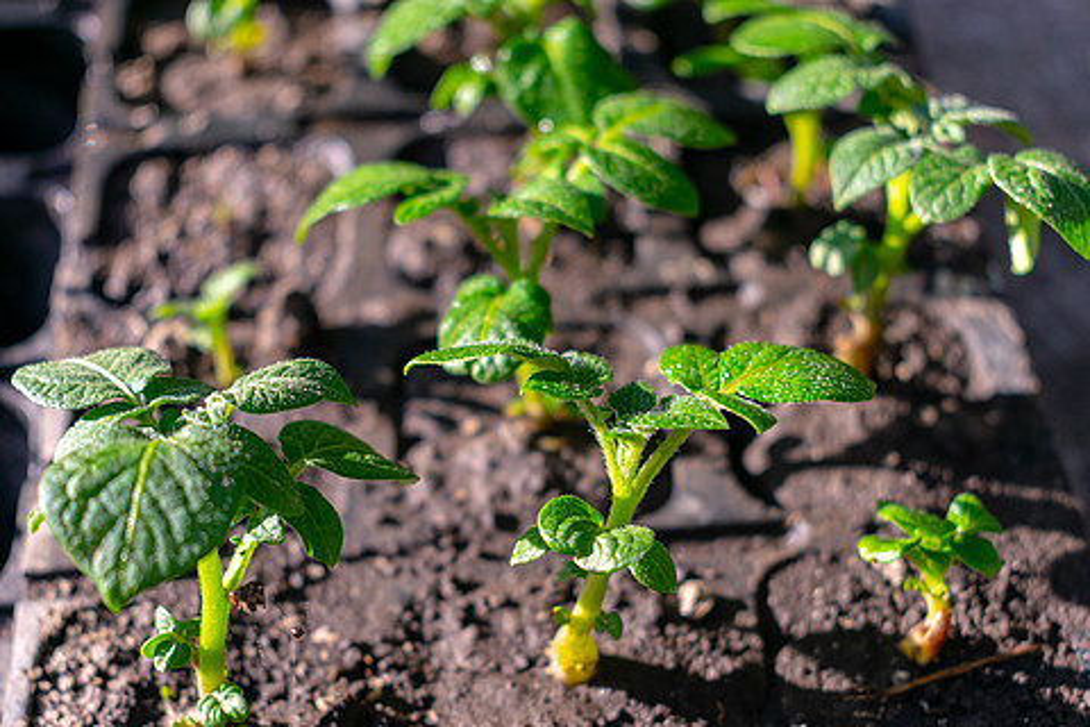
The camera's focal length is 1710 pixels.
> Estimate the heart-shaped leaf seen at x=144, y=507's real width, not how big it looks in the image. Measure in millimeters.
31 millimeters
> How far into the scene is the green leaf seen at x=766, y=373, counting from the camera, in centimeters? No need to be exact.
29 centimeters
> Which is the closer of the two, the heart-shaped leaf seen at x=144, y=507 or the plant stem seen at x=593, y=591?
the heart-shaped leaf
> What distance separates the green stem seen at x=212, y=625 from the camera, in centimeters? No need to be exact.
30 centimeters
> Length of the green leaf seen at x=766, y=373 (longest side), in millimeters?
37 millimeters
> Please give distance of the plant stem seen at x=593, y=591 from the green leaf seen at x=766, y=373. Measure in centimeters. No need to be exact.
5 centimeters
